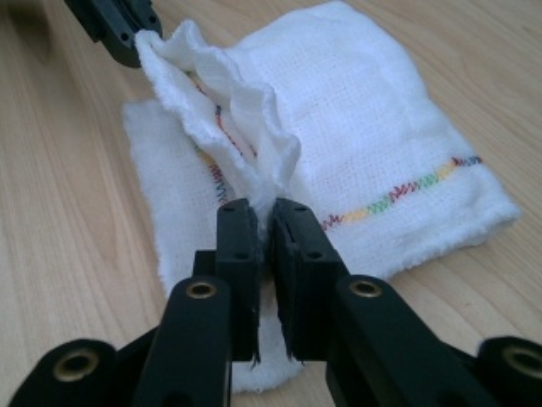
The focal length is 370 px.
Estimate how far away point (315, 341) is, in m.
0.077
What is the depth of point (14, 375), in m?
0.129
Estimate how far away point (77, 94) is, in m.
0.206
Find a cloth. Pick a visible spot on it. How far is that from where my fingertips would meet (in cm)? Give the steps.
Where the fingertips would meet: at (260, 231), depth ≈ 11.2 cm
Cloth: at (295, 116), depth ≈ 15.6 cm
Forward = object depth − fingertip depth = 15.6 − 11.2 = 4.4 cm
Right of the fingertips ≈ 1.9 cm
Down from the fingertips ≈ -4.6 cm
Distance = √(forward² + right² + down²) = √(4.4² + 1.9² + (-4.6)²) = 6.6 cm
